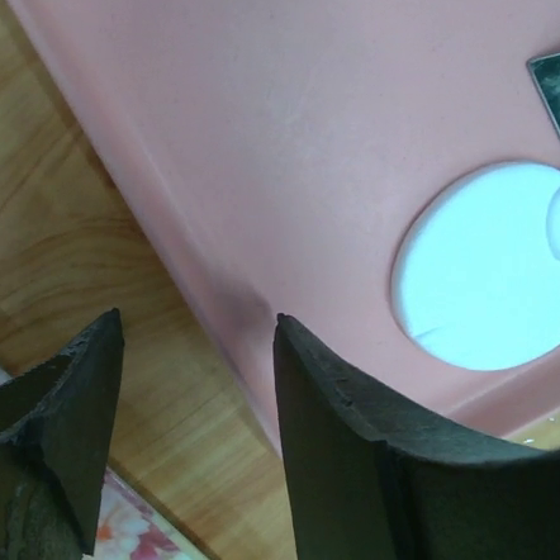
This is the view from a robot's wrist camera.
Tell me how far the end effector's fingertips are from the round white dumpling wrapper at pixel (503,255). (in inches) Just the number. 4
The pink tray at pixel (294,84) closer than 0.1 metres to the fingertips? Yes.
